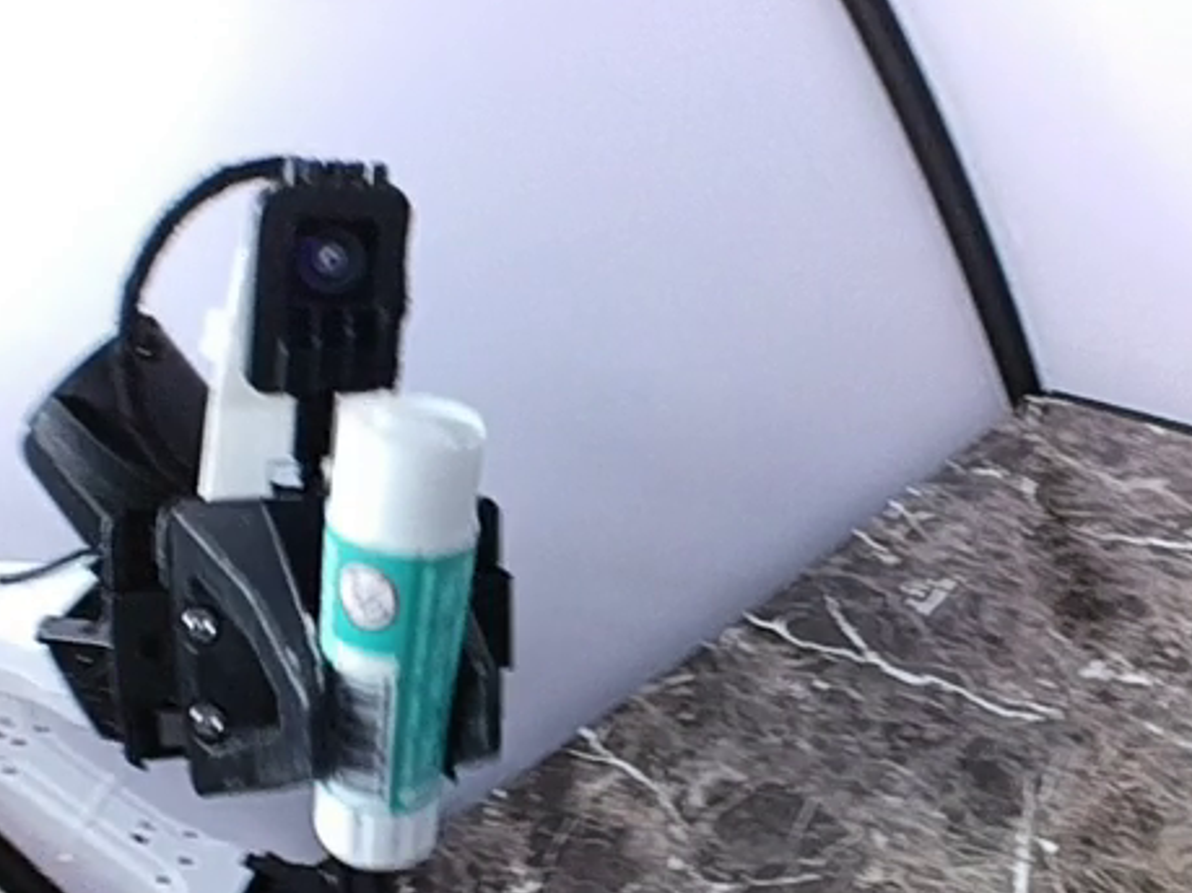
Q: Which direction in the image, down or up, should the glue stick seen at (401, 520) be moved toward the small white cap seen at (372, 839)? Return JSON.
A: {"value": "down"}
Q: Fingers open to 4.5 cm. Is the glue stick seen at (401, 520) narrow enough for them? Return JSON.
A: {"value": true}
Q: Must the small white cap seen at (372, 839) go left or right to be in the horizontal centre of the picture? Return JSON.
A: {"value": "right"}
